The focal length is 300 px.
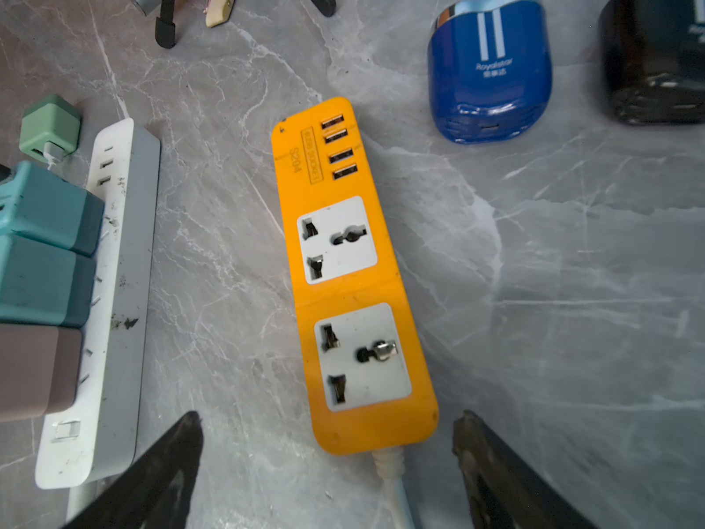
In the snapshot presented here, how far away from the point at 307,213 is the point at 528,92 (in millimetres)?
113

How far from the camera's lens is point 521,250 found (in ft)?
0.489

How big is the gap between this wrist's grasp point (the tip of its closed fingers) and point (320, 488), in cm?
6.4

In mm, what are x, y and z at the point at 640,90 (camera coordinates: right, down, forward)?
(124, -70, 138)

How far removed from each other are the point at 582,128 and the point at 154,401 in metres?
0.273

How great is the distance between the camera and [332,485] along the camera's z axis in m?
0.138

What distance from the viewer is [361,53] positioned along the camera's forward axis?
209 millimetres

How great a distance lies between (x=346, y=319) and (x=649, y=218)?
0.458ft

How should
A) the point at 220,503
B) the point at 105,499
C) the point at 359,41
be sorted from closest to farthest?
the point at 105,499, the point at 220,503, the point at 359,41

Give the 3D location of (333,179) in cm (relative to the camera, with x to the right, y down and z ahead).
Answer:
(-1.0, -4.0, 14.8)

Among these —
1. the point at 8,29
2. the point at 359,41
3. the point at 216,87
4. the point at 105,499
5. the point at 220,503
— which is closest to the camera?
the point at 105,499

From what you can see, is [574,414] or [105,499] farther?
[574,414]

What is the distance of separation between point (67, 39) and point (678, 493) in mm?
607

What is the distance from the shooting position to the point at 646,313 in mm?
132

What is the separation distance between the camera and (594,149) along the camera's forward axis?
155mm

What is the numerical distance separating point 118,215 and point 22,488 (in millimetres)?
171

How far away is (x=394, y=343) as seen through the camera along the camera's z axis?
0.391 feet

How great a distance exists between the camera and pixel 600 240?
143 millimetres

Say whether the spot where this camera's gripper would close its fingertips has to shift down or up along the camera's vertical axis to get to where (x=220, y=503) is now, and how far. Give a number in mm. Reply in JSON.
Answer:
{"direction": "down", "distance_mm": 63}

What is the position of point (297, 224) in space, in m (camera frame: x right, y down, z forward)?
(-0.028, -0.019, 0.145)

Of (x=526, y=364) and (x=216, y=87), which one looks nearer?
(x=526, y=364)

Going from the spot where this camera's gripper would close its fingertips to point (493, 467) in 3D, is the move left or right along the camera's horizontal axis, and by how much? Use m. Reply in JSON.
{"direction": "right", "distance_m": 0.043}

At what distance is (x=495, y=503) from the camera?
0.084 meters

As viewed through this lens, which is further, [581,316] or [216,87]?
[216,87]

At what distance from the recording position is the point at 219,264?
18.5cm

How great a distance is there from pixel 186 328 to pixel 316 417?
4.29 inches

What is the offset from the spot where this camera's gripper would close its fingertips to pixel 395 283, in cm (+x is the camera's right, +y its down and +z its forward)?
(2.5, -4.2, 3.0)
